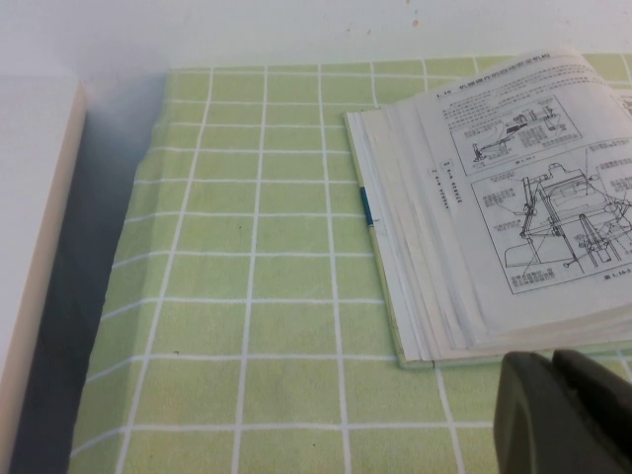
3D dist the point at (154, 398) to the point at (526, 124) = 12.3 in
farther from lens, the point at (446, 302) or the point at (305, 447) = the point at (446, 302)
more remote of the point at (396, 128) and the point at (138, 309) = the point at (396, 128)
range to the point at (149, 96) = 23.7 in
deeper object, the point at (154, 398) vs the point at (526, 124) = the point at (526, 124)
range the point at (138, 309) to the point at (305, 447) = 5.4 in
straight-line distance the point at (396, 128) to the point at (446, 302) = 7.5 in
